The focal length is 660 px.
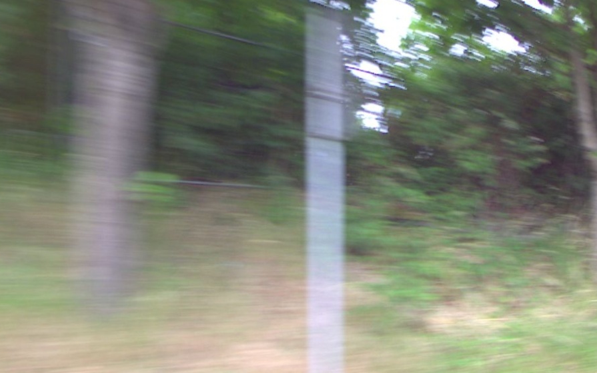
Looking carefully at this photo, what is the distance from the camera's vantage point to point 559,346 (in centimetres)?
702

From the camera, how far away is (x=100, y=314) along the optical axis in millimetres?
5067

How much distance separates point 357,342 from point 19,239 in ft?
10.2

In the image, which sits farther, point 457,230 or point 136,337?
point 457,230

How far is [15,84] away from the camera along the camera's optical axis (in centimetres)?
716

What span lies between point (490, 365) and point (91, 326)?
4.06 meters

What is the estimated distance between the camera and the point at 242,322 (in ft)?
18.4

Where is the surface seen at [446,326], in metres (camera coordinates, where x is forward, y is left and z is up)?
(7.06, -1.63, -1.48)

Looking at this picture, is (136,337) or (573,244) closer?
(136,337)

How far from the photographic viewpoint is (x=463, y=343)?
6.80 metres

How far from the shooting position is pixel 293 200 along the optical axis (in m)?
8.11

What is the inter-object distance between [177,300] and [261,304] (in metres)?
0.86

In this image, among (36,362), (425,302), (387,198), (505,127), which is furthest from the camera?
(505,127)

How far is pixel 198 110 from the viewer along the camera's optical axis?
7852 millimetres

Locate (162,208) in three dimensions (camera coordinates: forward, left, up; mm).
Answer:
(7159, 1424, -229)

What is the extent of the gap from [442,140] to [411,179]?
2.43 ft

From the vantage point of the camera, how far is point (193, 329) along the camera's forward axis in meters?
5.12

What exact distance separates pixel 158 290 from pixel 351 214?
299cm

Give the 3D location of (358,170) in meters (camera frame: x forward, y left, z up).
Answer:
(10.04, -0.92, 0.23)

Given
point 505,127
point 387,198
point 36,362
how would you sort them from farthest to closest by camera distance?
1. point 505,127
2. point 387,198
3. point 36,362

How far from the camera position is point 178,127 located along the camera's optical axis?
27.6 ft

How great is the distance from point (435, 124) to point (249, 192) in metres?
3.13

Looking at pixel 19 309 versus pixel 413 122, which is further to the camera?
pixel 413 122
